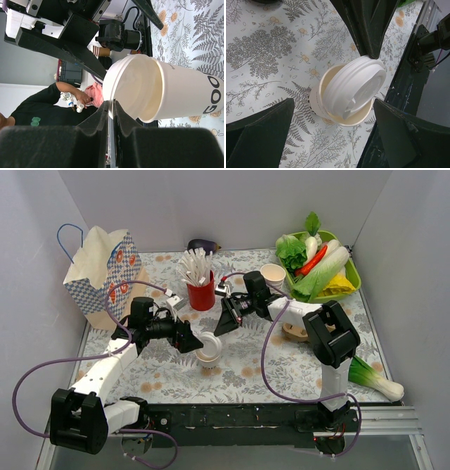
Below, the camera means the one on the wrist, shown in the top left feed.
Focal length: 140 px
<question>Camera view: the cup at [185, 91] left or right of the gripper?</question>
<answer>right</answer>
